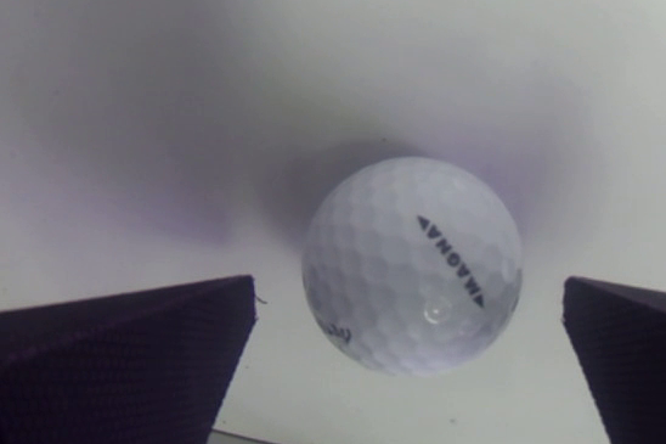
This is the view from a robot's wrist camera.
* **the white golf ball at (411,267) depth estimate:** 0.092 metres.
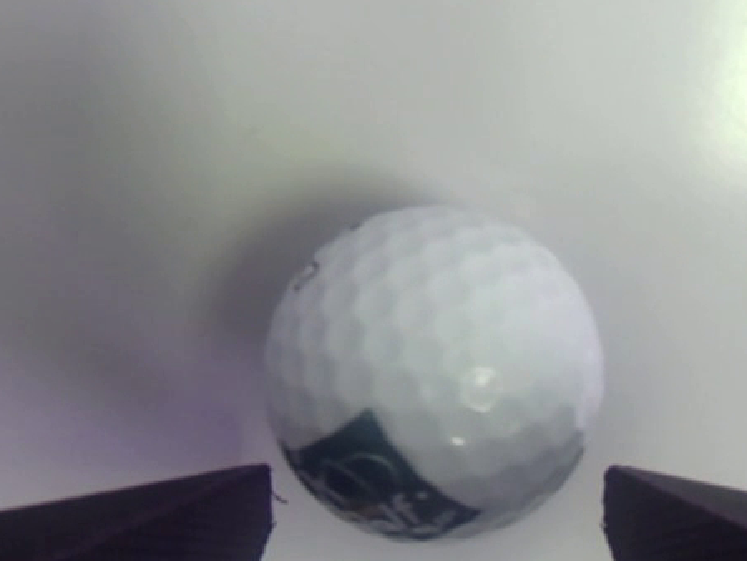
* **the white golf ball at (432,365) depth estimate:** 0.095 metres.
